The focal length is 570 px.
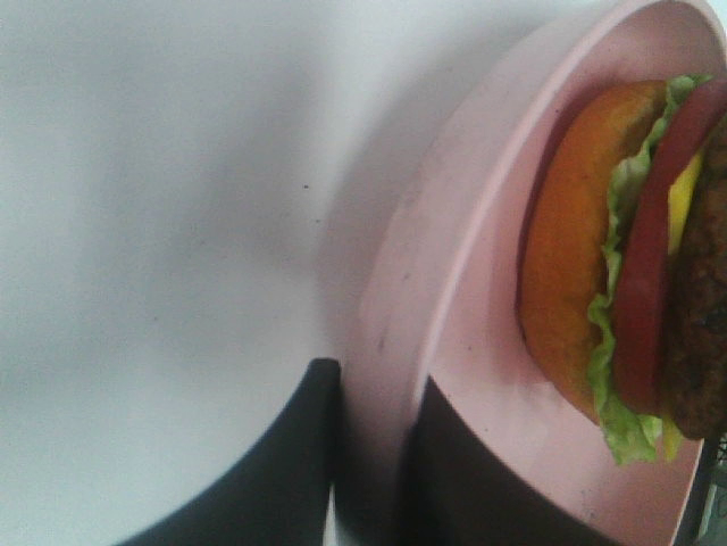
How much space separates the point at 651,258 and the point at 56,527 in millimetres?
155

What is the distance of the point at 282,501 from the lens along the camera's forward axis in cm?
6.8

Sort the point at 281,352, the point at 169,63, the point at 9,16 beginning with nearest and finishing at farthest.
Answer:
the point at 9,16, the point at 169,63, the point at 281,352

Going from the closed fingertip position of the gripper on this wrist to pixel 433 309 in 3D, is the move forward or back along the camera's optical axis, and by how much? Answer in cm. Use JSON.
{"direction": "back", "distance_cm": 3.8}

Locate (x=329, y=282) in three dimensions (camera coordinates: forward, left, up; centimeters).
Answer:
(16.8, 1.0, -0.9)

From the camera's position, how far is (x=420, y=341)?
0.274 ft

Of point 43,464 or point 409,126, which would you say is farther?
point 409,126

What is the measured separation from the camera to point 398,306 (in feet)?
0.292

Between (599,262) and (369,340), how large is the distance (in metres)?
0.081

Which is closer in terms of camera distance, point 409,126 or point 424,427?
point 424,427

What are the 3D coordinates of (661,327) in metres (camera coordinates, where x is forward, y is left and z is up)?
(0.136, -0.070, -0.018)

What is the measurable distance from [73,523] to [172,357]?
4.5cm

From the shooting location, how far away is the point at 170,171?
0.448 ft

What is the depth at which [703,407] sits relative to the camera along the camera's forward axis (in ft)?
0.434

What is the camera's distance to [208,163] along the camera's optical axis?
14.0cm

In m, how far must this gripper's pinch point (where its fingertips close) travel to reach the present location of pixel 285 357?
0.050

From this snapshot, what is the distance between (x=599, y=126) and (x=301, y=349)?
0.104 m

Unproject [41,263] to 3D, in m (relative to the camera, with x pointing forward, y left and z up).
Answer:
(0.124, 0.070, -0.002)

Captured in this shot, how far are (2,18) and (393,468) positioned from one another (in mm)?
112

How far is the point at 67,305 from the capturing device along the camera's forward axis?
0.428ft

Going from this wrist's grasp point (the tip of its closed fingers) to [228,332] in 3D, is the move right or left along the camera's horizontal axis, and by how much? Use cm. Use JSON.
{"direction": "left", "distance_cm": 3.7}

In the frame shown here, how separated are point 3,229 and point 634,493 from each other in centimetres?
19.4

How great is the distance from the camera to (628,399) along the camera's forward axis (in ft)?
0.493

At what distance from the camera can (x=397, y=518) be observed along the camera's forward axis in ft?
0.292

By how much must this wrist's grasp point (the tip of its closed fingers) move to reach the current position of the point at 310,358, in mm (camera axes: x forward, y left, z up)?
(49, 16, 0)

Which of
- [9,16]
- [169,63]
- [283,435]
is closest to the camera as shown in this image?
[283,435]
